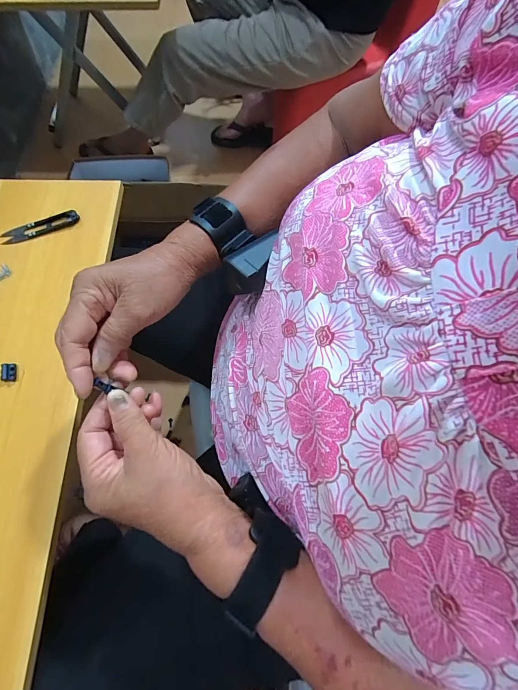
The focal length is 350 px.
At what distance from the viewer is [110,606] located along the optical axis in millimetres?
363

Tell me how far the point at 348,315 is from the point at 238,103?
125.8 centimetres

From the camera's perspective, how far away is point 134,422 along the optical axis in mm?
253

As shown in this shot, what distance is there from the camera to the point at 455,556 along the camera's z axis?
6.11 inches

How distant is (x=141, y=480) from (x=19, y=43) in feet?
4.553

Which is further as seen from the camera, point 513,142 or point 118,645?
point 118,645

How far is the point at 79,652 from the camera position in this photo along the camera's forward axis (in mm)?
333

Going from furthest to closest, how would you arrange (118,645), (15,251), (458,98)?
1. (15,251)
2. (118,645)
3. (458,98)

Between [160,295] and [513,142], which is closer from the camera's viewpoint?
[513,142]

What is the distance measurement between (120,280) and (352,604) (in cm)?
23.3

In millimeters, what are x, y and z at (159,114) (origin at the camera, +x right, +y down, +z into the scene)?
(-260, -601, 808)

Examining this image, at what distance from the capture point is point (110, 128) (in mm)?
1260

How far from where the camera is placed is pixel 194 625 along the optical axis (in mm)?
352

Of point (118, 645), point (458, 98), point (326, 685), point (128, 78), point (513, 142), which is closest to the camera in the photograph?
point (513, 142)

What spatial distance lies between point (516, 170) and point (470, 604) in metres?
0.174

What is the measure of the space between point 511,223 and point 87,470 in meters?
0.282

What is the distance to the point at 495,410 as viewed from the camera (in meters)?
0.148

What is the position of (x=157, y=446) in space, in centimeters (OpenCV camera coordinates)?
(-7.3, 6.8, 24.5)

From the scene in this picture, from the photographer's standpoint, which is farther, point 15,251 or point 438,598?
point 15,251

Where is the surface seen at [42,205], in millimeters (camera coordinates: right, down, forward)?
(-287, -186, 411)

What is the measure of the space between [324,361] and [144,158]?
3.225 feet

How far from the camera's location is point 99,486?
0.788 feet

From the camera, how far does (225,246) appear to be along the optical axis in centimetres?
28.7
